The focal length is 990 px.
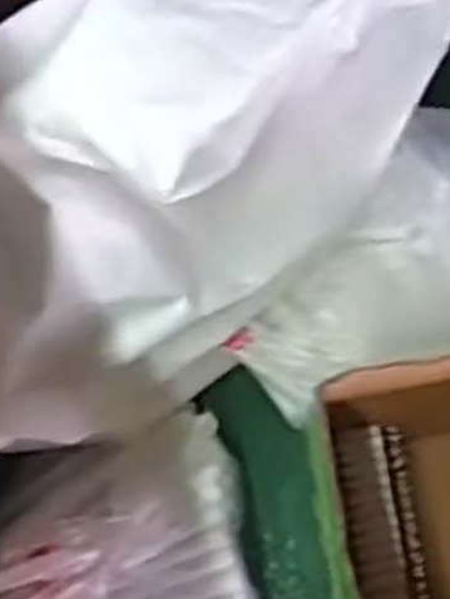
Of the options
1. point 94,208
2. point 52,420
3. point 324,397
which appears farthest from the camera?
point 52,420

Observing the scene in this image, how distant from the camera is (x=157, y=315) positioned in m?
0.880

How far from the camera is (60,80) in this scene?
0.852 m

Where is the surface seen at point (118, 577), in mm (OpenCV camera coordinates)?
(-102, 264, 928)

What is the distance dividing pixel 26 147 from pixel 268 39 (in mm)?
219

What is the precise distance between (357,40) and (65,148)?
1.182 feet

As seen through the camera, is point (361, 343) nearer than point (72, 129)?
No

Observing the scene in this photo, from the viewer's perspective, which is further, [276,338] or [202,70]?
[276,338]

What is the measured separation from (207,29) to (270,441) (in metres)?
0.419

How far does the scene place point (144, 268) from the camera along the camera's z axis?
0.872 meters

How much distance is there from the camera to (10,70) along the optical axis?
34.53 inches

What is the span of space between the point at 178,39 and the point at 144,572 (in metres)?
0.479

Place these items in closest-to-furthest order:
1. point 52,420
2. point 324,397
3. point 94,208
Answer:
1. point 324,397
2. point 94,208
3. point 52,420

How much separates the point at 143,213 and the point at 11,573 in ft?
1.163

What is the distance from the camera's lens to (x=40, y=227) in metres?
0.841

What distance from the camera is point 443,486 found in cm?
106.0

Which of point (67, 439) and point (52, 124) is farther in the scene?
point (67, 439)

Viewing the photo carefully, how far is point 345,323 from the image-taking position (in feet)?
3.266

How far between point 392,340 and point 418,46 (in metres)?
0.303

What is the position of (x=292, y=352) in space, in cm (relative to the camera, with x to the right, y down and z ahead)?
(6.9, 5.4, 100.4)

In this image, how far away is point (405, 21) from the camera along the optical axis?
1.042 metres

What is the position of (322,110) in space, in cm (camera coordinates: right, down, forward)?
(9.6, -18.2, 99.0)

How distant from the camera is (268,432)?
102.9 centimetres
